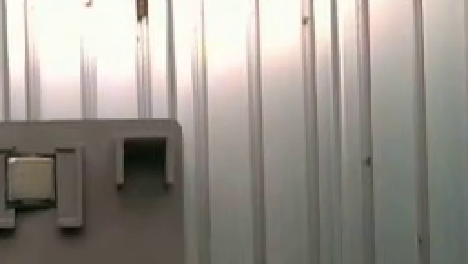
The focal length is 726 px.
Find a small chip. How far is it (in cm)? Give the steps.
Location: (31, 179)
Opposite edges: (30, 155), (30, 206)
Apparent span = 206 - 155 = 51 px
Actual span ≈ 3.5 cm
Depth = focal length * actual span / apparent span = 726 * 3.5 / 51 = 49.8 cm
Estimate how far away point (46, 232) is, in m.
0.511
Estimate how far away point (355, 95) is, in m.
0.524
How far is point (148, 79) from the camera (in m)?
0.521
